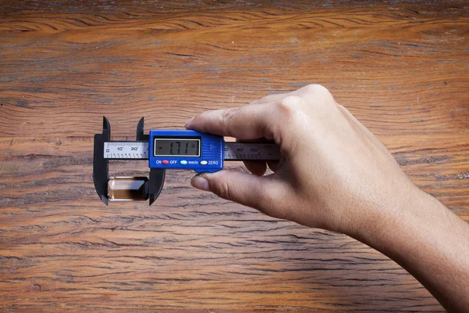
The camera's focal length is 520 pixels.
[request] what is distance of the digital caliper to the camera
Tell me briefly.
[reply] Looks like 35.1 cm.
